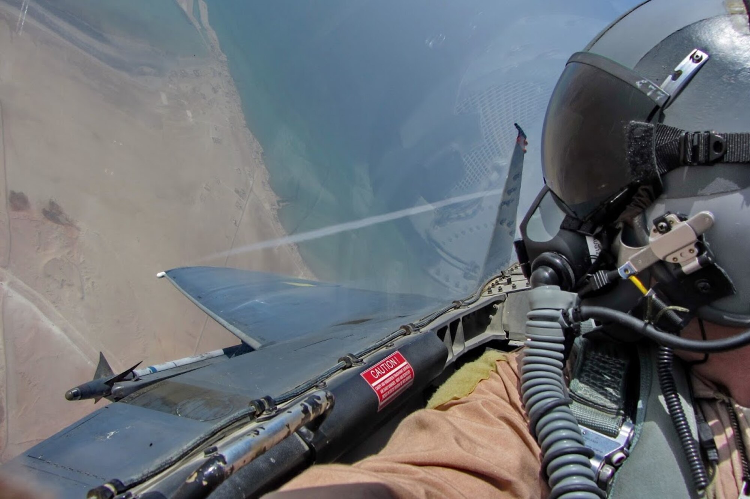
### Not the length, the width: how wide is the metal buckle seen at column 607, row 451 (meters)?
0.043 meters

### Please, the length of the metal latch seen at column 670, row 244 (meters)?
0.101 meters

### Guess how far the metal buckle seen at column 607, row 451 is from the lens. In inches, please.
20.4 inches

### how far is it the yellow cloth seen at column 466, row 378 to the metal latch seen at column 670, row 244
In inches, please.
13.2 inches

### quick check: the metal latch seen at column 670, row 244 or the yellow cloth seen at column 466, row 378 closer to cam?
the metal latch

